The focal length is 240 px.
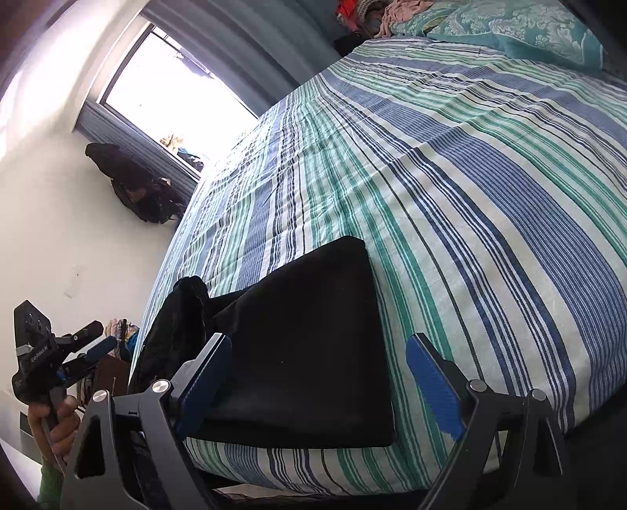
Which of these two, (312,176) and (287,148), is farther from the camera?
(287,148)

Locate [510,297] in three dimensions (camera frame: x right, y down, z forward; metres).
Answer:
(0.132, 0.020, 0.124)

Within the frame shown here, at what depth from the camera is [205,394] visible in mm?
78

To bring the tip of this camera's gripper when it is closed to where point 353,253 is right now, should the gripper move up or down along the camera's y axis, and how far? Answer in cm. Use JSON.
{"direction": "up", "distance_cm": 5.0}

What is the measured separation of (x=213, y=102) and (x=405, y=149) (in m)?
3.285

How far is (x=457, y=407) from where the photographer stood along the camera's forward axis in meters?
0.060

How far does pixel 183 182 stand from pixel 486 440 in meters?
3.160

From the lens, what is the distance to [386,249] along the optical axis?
22.0cm

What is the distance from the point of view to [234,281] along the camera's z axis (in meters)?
0.369

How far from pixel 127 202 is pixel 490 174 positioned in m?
2.933

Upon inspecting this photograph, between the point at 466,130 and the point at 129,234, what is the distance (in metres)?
2.800

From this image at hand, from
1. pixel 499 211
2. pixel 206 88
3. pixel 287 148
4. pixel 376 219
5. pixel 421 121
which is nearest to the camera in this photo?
pixel 499 211

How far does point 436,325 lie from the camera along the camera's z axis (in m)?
0.152

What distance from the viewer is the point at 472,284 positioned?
0.490 ft

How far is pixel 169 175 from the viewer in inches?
91.45

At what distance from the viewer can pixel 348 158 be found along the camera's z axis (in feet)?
1.212

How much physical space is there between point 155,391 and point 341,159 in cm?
40.5

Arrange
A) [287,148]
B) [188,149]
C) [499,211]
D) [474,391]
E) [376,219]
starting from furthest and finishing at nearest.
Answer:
[188,149] → [287,148] → [376,219] → [499,211] → [474,391]

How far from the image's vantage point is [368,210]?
263mm

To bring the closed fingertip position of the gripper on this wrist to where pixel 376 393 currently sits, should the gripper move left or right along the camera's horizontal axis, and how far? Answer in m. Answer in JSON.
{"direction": "right", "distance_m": 0.039}

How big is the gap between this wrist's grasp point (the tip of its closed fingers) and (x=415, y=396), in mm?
82

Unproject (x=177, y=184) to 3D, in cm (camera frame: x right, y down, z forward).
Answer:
(-170.3, -101.2, 241.6)

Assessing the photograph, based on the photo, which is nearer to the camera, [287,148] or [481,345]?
[481,345]

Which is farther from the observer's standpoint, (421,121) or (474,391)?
(421,121)

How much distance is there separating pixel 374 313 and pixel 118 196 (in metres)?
2.927

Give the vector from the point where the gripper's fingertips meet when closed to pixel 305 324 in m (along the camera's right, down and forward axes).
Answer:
(-0.011, 0.011, 0.071)

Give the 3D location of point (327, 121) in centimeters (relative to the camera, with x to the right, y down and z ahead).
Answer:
(2.6, -40.8, 57.6)
